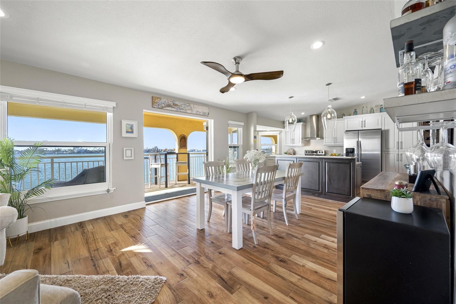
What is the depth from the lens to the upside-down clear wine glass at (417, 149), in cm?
122.8
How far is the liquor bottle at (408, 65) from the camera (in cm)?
71.9
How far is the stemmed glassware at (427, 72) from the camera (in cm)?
81.0
